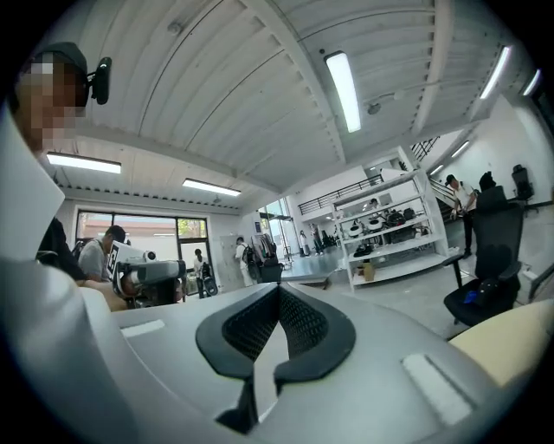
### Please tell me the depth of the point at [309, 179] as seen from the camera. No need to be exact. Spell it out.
three hundred forty centimetres

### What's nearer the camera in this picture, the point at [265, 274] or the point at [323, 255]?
the point at [265, 274]

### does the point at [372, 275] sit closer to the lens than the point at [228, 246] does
yes

